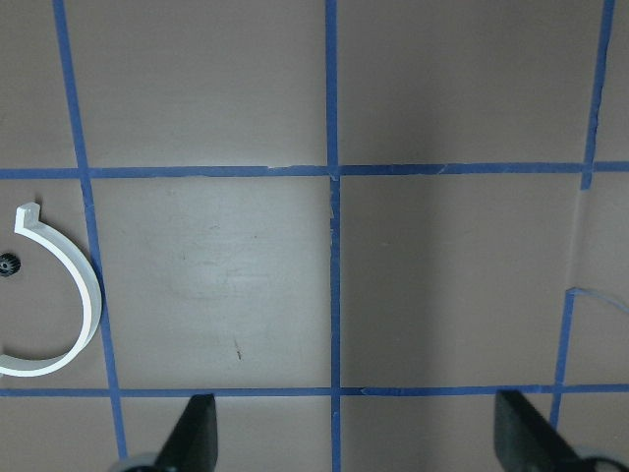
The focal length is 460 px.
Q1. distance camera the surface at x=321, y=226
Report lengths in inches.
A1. 17.6 inches

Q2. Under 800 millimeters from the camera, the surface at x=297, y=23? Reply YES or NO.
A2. YES

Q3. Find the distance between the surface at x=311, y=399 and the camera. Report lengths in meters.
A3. 0.496 meters

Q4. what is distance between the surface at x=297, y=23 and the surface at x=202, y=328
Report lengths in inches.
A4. 12.2 inches

